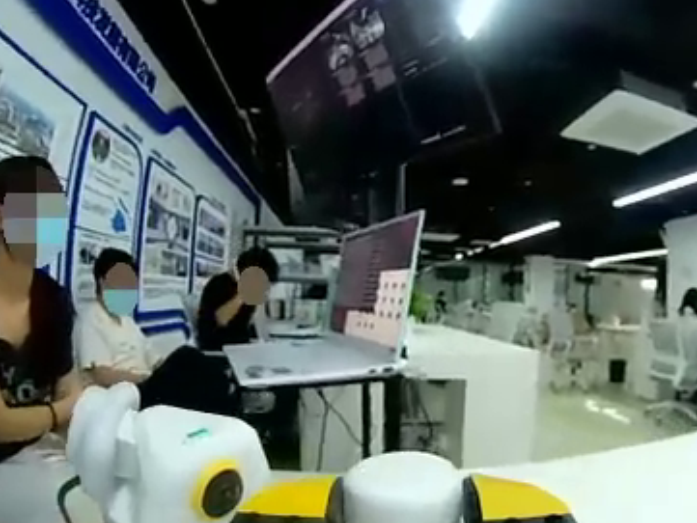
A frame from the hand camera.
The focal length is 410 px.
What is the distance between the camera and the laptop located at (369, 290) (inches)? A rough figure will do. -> 30
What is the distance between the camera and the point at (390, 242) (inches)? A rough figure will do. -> 28
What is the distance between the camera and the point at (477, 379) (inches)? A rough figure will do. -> 73
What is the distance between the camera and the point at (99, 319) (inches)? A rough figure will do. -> 62
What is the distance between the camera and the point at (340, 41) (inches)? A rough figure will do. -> 29
